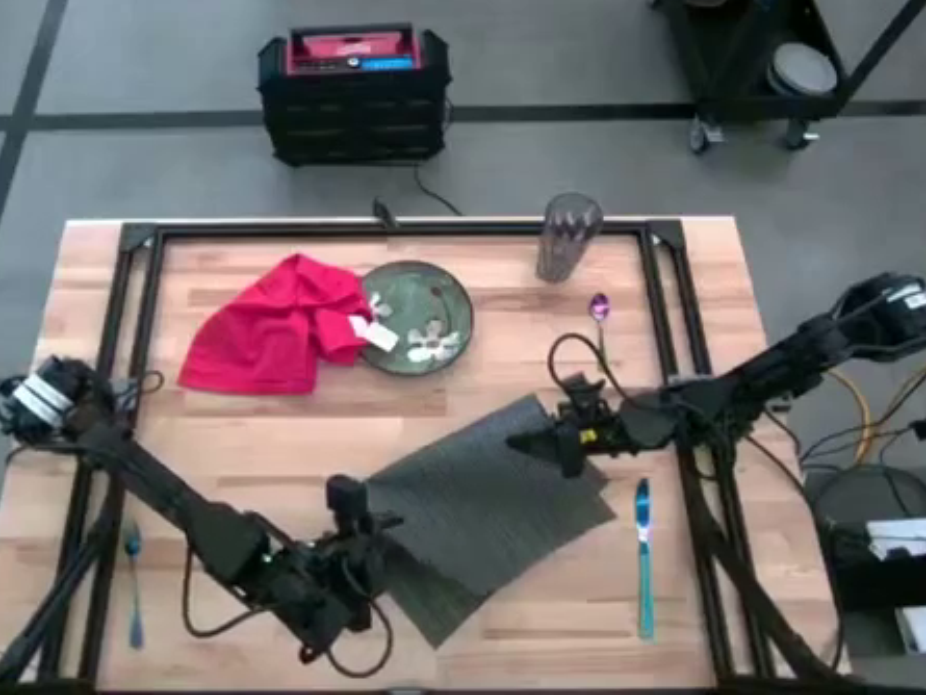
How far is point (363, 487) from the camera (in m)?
0.784
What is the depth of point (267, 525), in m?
0.727
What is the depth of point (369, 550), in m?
0.740
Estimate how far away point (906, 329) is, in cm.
70.2
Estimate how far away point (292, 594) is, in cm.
67.0
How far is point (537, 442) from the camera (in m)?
0.903
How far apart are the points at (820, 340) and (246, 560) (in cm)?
66.7
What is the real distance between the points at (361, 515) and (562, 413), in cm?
37.1
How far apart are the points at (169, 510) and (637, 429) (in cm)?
53.5
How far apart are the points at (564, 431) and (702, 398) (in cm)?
18.4
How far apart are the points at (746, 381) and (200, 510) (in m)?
0.646
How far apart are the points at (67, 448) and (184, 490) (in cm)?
11.9
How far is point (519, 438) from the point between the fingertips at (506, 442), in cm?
2.2
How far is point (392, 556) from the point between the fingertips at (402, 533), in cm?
3.3
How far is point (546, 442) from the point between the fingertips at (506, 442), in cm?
5.6
